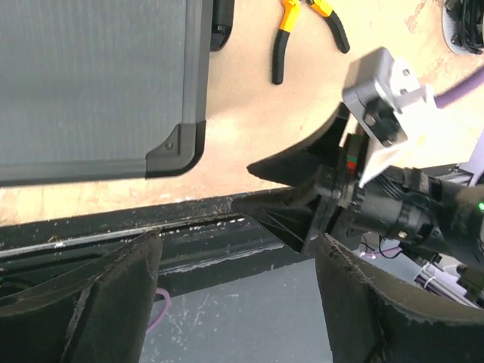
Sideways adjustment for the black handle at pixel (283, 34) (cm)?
right 3.9 cm
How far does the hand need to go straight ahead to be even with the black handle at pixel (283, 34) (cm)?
~28.5 cm
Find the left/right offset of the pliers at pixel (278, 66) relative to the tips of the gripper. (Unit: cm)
right 3.5 cm
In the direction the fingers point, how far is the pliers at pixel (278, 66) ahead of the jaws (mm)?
~273 mm
